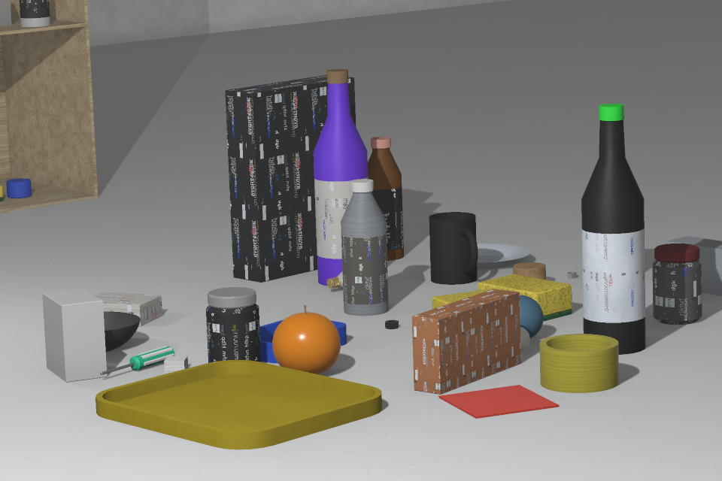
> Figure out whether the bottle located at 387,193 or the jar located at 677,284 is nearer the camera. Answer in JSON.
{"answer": "jar"}
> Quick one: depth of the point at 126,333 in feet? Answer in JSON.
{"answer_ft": 9.7}
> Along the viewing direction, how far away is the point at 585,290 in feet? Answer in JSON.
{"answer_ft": 9.4}
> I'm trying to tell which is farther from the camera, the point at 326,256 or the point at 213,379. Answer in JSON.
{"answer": "point at 326,256"}
